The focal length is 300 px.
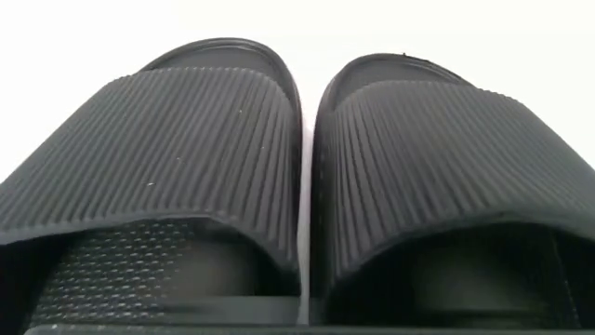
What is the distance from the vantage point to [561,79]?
0.19 m

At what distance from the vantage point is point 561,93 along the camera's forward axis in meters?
0.18
